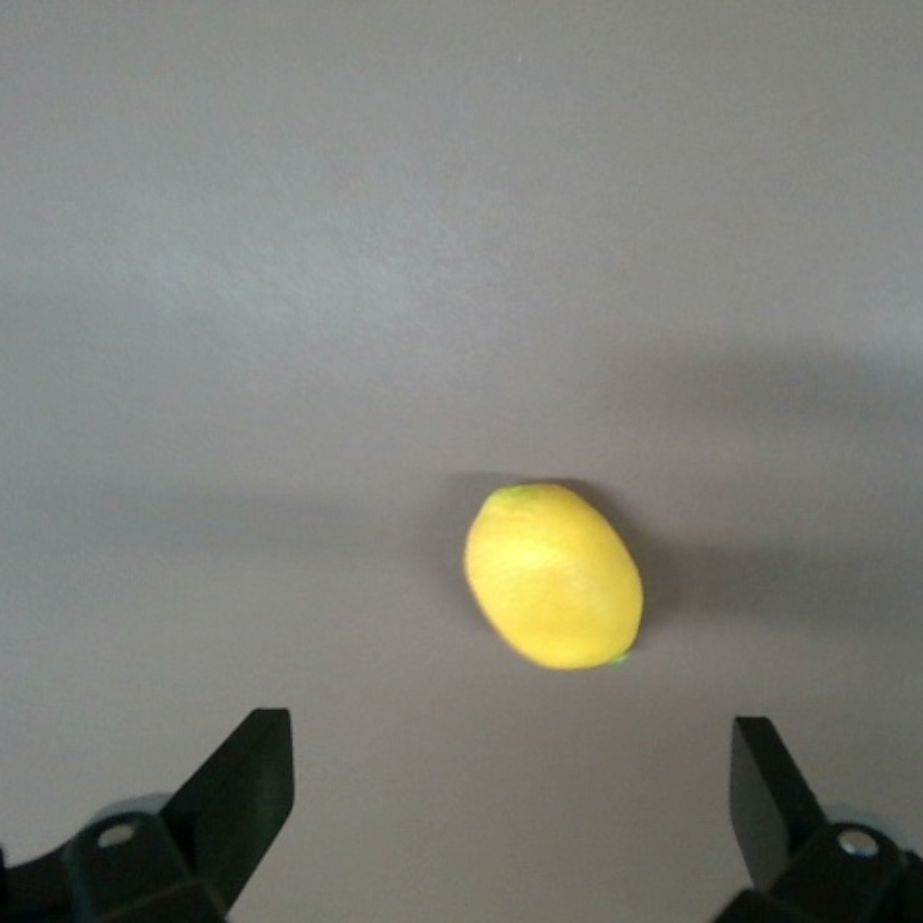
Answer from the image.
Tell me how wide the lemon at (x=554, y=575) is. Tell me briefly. Approximately 8.7 cm.
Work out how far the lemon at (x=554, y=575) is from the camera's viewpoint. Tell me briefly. I'd estimate 29.4 cm.
